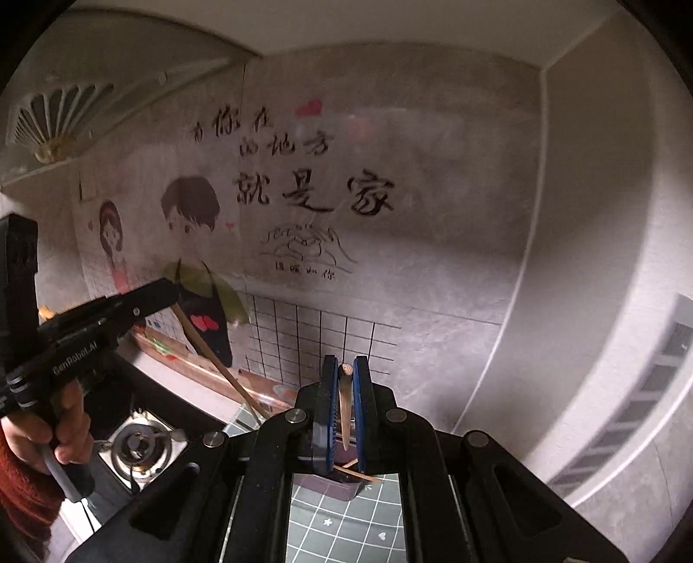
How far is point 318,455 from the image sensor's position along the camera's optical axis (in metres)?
0.067

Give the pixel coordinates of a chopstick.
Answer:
(344, 403)

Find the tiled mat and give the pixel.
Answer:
(347, 524)

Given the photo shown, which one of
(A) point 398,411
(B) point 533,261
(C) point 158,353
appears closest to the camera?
(A) point 398,411

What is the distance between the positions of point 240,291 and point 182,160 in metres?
0.261

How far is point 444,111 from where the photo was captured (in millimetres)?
232

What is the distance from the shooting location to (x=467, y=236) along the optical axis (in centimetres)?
28.8

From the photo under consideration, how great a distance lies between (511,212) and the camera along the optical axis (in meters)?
0.257

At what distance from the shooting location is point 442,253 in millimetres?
307

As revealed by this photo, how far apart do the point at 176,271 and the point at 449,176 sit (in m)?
0.514

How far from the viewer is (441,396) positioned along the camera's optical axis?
400 mm

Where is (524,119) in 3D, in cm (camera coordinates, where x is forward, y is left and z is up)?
(20.3, -20.5, 19.9)

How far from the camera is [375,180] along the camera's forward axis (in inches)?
11.53

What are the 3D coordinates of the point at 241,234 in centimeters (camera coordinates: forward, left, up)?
(38.1, 15.9, 9.2)

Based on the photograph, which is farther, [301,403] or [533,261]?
[533,261]

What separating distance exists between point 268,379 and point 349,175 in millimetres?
416

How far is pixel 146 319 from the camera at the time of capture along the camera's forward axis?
60.1cm

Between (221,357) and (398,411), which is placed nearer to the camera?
(398,411)

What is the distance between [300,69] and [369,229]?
0.780 feet
